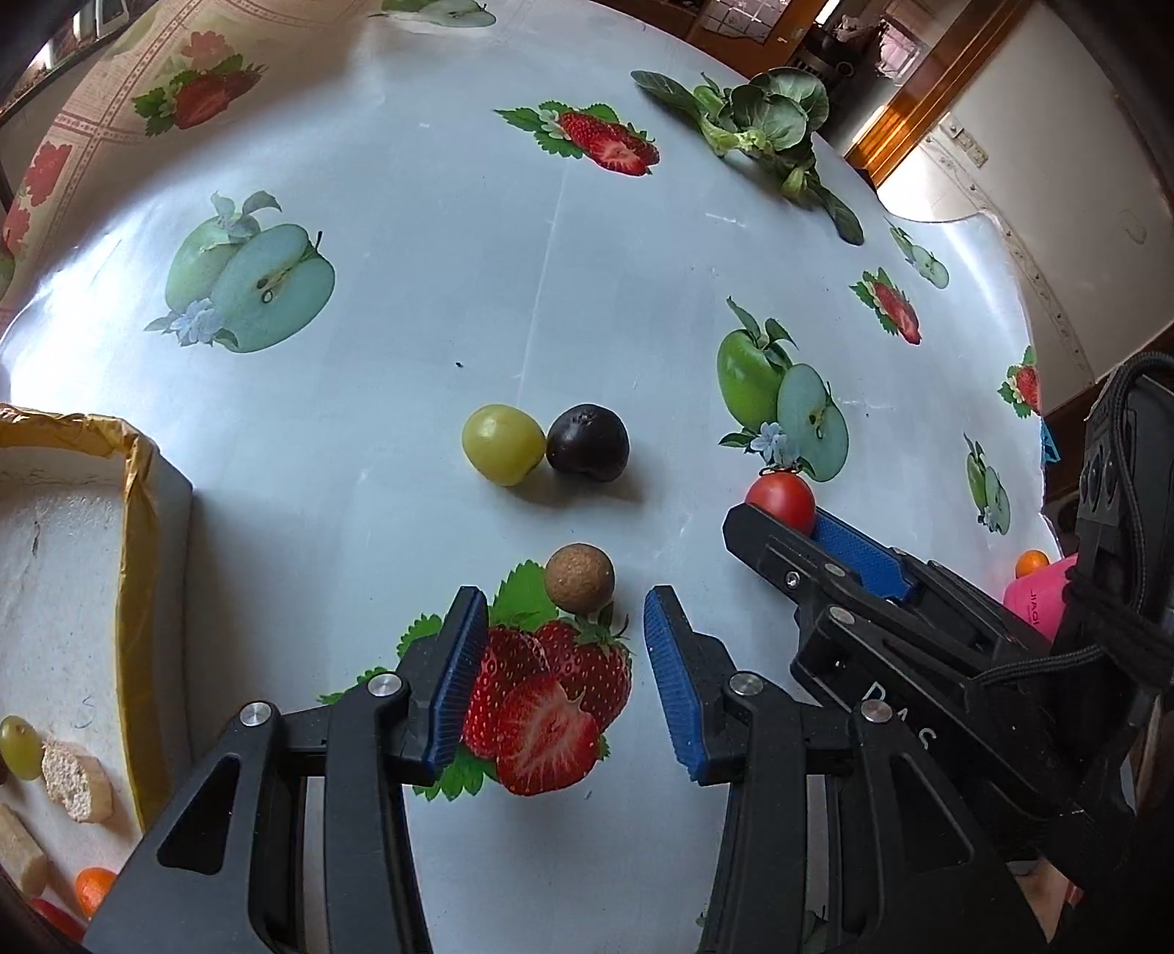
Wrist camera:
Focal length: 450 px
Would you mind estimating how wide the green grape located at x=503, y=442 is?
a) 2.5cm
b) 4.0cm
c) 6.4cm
a

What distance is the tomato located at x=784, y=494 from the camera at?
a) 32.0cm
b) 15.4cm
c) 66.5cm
b

